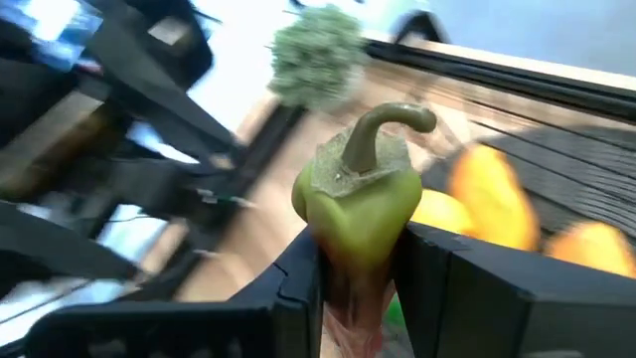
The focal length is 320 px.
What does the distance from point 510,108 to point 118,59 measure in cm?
36.0

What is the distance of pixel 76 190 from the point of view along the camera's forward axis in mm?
139

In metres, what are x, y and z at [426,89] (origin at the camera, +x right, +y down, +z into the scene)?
(0.137, -0.121, 0.427)

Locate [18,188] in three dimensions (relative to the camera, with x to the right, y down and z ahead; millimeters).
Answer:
(-117, 3, 122)

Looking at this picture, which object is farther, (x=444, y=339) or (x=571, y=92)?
(x=571, y=92)

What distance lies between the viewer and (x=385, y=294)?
9.5cm

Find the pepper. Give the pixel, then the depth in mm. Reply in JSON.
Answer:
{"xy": [360, 203], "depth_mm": 82}

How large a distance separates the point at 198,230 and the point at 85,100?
0.46 meters

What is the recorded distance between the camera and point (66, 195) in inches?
5.39

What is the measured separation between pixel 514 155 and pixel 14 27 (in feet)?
1.23

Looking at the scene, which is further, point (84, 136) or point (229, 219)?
point (229, 219)

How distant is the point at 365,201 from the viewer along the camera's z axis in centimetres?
8.2

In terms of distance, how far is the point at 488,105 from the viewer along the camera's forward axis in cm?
36.5

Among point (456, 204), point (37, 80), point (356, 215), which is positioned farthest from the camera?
point (456, 204)

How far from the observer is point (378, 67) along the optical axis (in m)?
0.50

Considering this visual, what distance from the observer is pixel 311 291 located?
2.40 inches

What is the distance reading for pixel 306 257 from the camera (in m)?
0.08

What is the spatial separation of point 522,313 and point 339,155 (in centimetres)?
5.8

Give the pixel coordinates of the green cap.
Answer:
(396,312)
